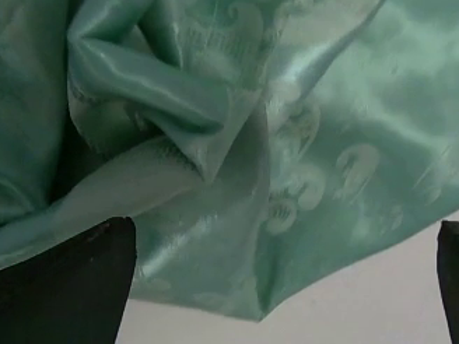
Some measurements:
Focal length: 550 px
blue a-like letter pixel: Blue a-like letter not found
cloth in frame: Yes
